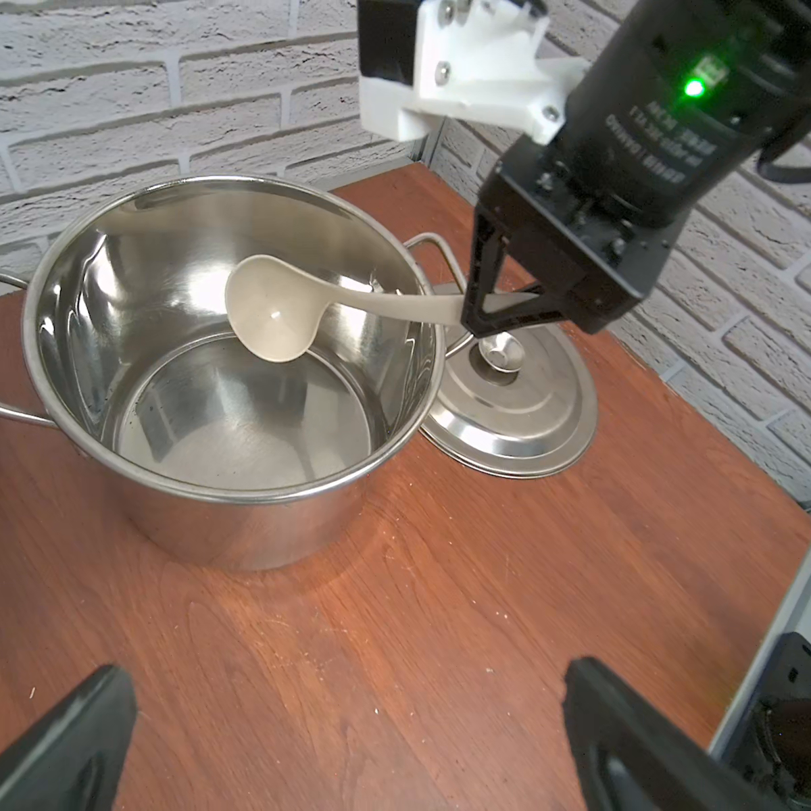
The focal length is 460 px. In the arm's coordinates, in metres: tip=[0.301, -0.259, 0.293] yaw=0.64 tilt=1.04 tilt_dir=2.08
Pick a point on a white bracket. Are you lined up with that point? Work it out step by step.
White bracket: at (471, 64)
Spot straight below the gripper: (270, 709)
Error right in the picture ≈ 0.040 m
Error up in the picture ≈ 0.192 m
Picture right, in the arm's axes = (cos(yaw), sin(yaw)) = (cos(0.64), sin(0.64)) = (0.802, 0.597)
Picture up, in the arm's axes = (-sin(yaw), cos(yaw)) = (-0.597, 0.802)
Move = error right · picture right + error up · picture up = 0.040 · (0.802, 0.597) + 0.192 · (-0.597, 0.802) = (-0.083, 0.178) m
New position = tip + move = (0.301, -0.259) + (-0.083, 0.178) = (0.218, -0.081) m
Distance to move = √((-0.083)² + 0.178²) = 0.196 m
Lined up (within 0.02 m)? 0.196 ≥ 0.02, so no
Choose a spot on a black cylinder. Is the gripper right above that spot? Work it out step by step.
Black cylinder: at (648, 118)
Spot straight below the gripper: (270, 709)
Error right in the picture ≈ 0.084 m
Error up in the picture ≈ 0.142 m
Picture right, in the arm's axes = (cos(yaw), sin(yaw)) = (cos(0.64), sin(0.64)) = (0.802, 0.597)
Picture up, in the arm's axes = (-sin(yaw), cos(yaw)) = (-0.597, 0.802)
Move = error right · picture right + error up · picture up = 0.084 · (0.802, 0.597) + 0.142 · (-0.597, 0.802) = (-0.017, 0.164) m
New position = tip + move = (0.301, -0.259) + (-0.017, 0.164) = (0.284, -0.095) m
Distance to move = √((-0.017)² + 0.164²) = 0.165 m
Lined up (within 0.02 m)? 0.165 ≥ 0.02, so no
